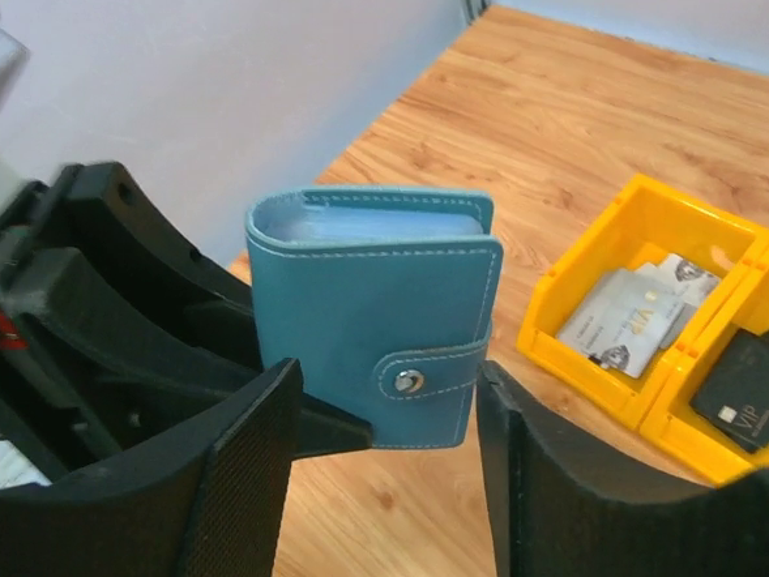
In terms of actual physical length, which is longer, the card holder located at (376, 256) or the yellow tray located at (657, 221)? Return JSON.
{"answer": "yellow tray"}
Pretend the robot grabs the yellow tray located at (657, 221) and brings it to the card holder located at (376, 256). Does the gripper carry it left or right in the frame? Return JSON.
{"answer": "left"}
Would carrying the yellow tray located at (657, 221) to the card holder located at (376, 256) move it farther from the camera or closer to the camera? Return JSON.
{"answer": "closer"}
